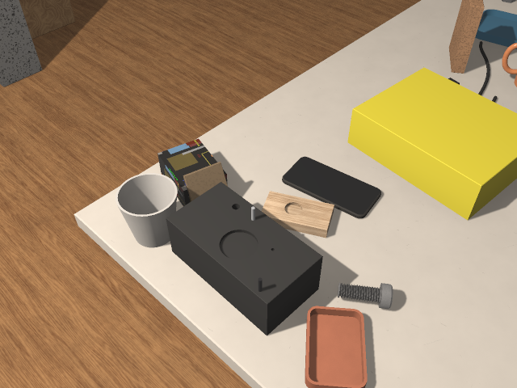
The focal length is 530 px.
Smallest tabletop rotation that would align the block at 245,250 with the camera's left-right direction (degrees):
45
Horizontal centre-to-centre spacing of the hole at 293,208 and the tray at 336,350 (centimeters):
22.0
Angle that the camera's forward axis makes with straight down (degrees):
45
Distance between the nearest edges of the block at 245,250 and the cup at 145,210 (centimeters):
0.6
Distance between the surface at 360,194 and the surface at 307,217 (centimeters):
10.2
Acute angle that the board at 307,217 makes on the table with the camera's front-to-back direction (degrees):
73
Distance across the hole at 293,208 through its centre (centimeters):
2.6
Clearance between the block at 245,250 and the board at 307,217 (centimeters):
2.7
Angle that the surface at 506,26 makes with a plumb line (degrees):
90
